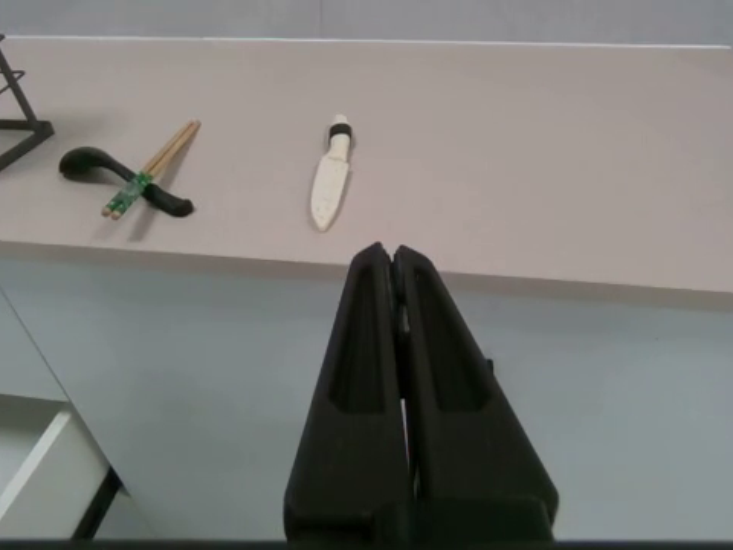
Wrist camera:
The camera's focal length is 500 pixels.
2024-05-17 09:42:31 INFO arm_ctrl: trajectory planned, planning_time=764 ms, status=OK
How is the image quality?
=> Slightly soft and grainy
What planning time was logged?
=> The logged planning time was 764 ms.
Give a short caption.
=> Gripper facing utensils on a counter
Which has the larger distance to the camera, the chopsticks at (158, 158) or point (257, 78)? Reply in plain English.
=> Point (257, 78), it's more distant.
Say the depth of the counter at (558, 199). [inches] Reply in plain English.
=> About 17.0 in from the camera.
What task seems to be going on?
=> Possibly picking up or tidying utensils
